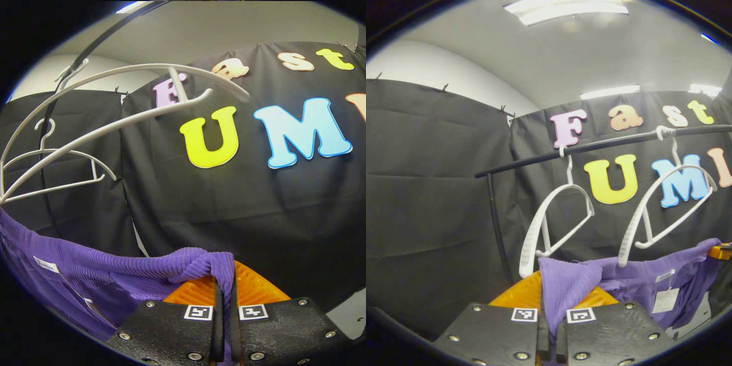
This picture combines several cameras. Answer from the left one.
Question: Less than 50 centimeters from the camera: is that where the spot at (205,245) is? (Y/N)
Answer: N

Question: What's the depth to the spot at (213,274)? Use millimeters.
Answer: ~95 millimeters

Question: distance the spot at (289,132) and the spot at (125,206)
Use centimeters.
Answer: ~97.2 centimeters

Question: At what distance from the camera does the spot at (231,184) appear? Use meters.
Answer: ~0.634 meters

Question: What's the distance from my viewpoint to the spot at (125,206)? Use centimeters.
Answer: ~95.9 centimeters

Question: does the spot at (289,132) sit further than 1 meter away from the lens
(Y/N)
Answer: N

